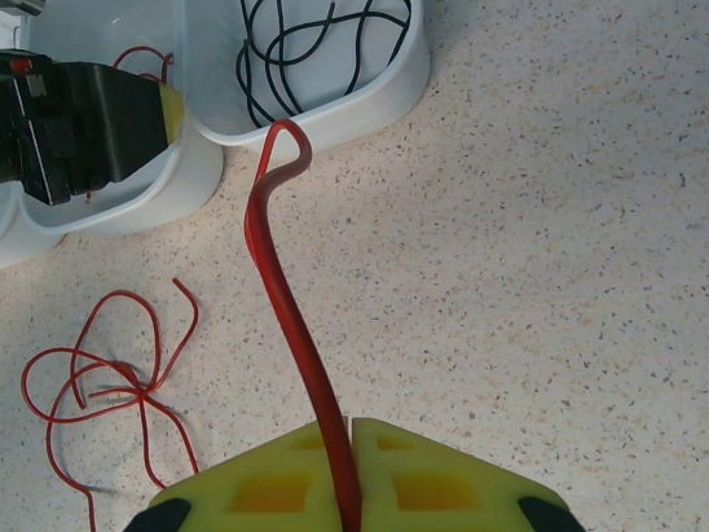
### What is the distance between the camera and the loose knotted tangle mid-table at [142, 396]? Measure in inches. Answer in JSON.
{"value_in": 15}

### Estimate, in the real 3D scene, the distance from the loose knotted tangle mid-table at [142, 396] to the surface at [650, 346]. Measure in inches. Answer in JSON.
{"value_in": 13}

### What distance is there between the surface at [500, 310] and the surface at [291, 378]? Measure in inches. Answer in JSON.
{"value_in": 6}

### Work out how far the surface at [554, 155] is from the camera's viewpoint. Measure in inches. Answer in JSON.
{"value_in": 12}

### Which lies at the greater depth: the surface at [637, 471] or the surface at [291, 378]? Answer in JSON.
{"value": "surface at [291, 378]"}

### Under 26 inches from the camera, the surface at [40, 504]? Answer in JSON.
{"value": true}

